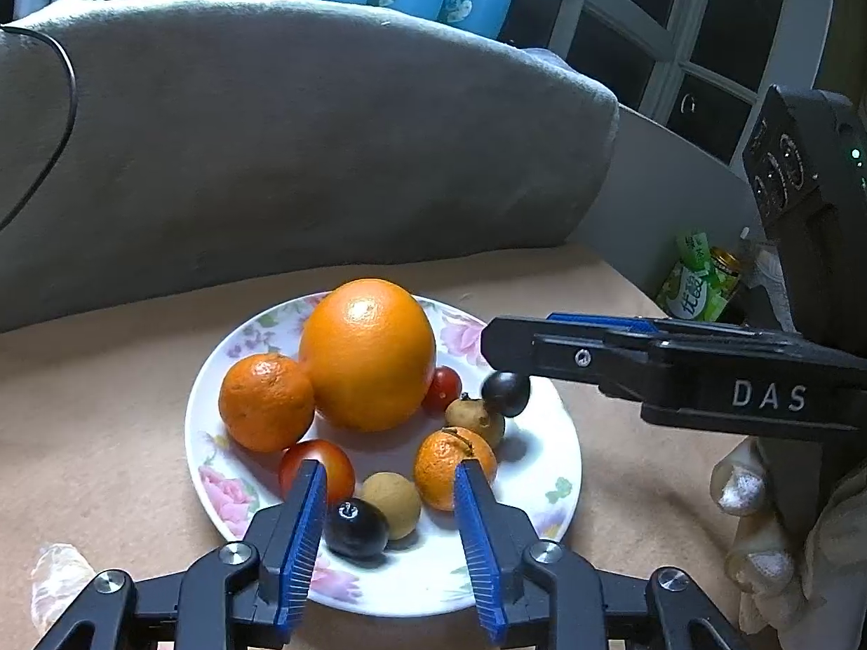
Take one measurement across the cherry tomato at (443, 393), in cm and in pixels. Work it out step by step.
Actual span: about 2.5 cm
Edge pixels: (435, 414), (453, 369)
Apparent span = sqrt((453 - 435)^2 + (414 - 369)^2) = 48 px
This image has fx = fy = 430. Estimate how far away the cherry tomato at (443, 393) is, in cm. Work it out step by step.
Depth = focal length * actual span / apparent span = 430 * 2.5 / 48 = 22.4 cm
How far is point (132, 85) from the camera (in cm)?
15.9
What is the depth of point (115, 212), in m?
0.202
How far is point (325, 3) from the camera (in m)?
0.182
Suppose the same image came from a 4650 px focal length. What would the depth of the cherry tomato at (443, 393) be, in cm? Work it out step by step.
Depth = focal length * actual span / apparent span = 4650 * 2.5 / 48 = 242.2 cm
